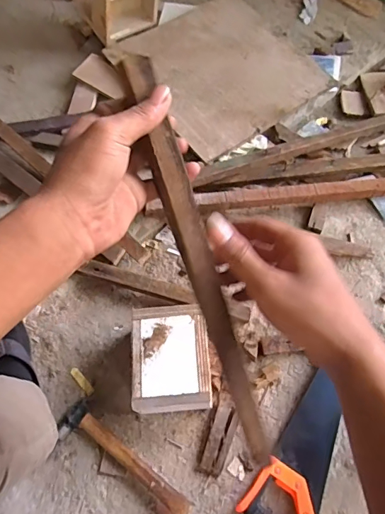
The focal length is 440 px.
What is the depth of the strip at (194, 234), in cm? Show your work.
Edges: (133, 53), (261, 465)
Real size ≈ 35.4 cm
Size in pixels = √((261 − 133)² + (465 − 53)²) = 431 px
Distance = focal length × real size ÷ size in pixels = 440 × 35.4 ÷ 431 = 36.1 cm
